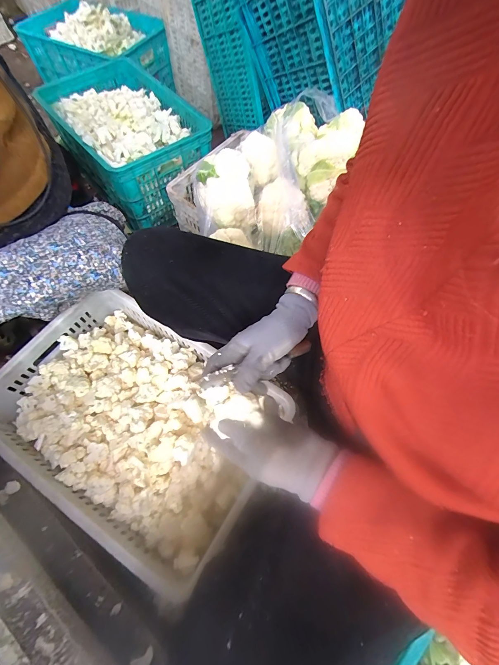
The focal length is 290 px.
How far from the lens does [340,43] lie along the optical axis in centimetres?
66.2

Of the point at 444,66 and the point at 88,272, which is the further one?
the point at 88,272

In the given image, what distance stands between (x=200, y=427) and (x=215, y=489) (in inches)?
4.10

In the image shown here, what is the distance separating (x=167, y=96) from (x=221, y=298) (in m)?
0.957

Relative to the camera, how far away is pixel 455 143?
15.1 centimetres

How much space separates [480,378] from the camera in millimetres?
161

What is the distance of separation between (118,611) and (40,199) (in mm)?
686

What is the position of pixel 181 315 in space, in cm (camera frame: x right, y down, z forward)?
(-9.6, -2.4, 41.5)

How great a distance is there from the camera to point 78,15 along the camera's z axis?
4.014 feet

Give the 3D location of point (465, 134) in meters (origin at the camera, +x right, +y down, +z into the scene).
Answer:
(0.109, -0.099, 0.147)

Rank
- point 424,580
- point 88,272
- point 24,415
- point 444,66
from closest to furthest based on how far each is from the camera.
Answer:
point 444,66 < point 424,580 < point 88,272 < point 24,415

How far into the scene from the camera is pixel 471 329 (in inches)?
5.85

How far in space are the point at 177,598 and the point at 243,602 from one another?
7.87 inches

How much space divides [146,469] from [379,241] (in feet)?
1.671

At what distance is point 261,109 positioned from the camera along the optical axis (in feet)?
3.105

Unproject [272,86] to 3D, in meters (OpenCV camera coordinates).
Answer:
(0.067, -0.718, 0.855)

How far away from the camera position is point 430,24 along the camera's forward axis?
14.4 cm

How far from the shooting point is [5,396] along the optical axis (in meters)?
0.596

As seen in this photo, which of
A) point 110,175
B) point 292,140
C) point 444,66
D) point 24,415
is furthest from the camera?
point 110,175

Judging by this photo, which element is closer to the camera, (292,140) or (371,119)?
(371,119)

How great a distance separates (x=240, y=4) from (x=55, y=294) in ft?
2.818

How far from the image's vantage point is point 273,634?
255 mm
